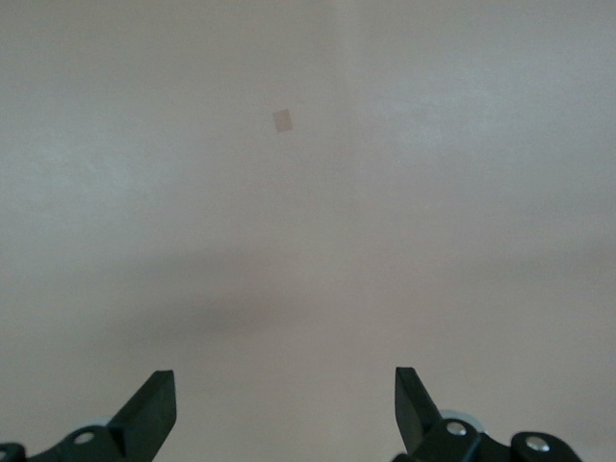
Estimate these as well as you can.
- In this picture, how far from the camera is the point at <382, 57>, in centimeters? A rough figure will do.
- 52 centimeters
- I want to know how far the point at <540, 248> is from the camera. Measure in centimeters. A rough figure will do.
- 55 centimeters
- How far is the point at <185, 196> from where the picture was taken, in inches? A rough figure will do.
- 22 inches
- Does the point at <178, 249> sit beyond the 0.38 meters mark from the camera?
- Yes
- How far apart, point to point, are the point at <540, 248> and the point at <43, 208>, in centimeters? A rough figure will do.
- 75 centimeters
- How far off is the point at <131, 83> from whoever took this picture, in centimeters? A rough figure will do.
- 53 centimeters
